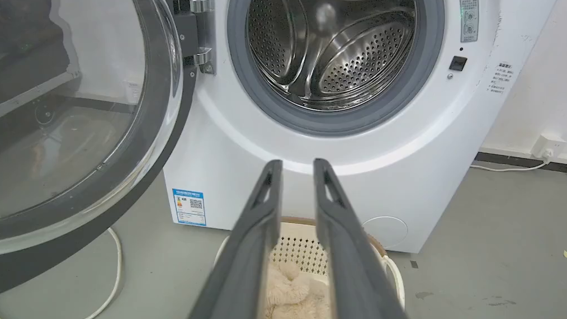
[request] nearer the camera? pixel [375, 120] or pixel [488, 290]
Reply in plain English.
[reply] Pixel [375, 120] is in front.
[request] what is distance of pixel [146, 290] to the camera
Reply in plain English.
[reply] Around 22.5 in.
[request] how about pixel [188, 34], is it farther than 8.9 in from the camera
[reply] Yes.
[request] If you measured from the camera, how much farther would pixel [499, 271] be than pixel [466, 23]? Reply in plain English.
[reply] Approximately 10.9 in.
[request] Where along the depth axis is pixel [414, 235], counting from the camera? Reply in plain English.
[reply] It's 24.3 in away.
